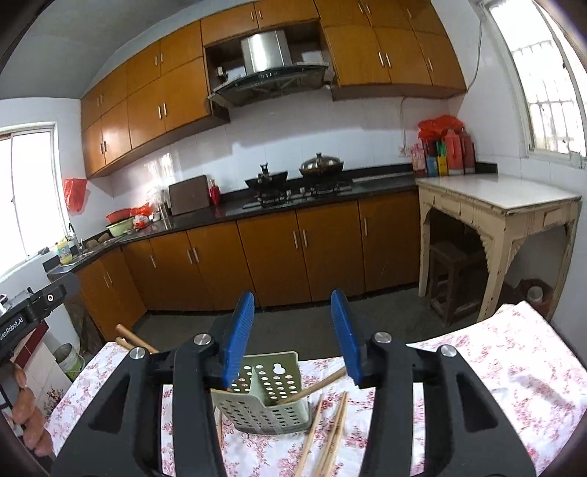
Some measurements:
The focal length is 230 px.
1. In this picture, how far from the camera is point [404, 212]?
1.30 meters
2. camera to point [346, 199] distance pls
1.31 meters
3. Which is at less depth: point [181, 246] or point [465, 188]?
point [465, 188]
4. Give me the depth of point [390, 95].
1.50 meters
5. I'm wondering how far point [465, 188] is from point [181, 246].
1.73 meters
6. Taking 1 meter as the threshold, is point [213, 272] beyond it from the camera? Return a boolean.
true
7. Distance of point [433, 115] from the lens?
1.54 meters
